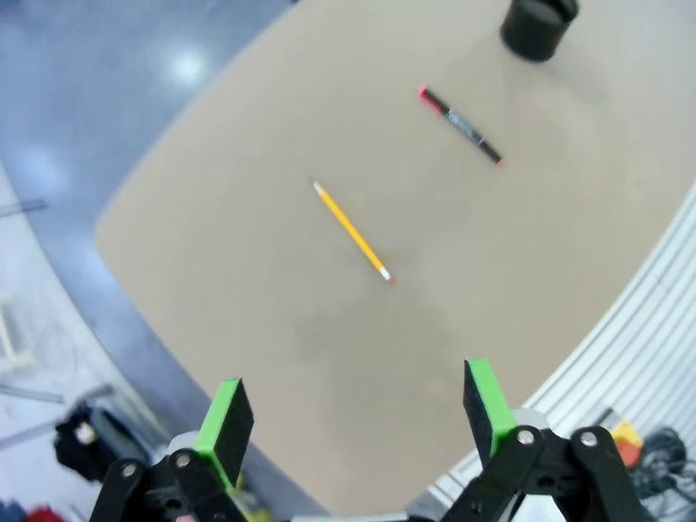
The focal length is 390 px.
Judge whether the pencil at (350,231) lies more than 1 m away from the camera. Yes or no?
no

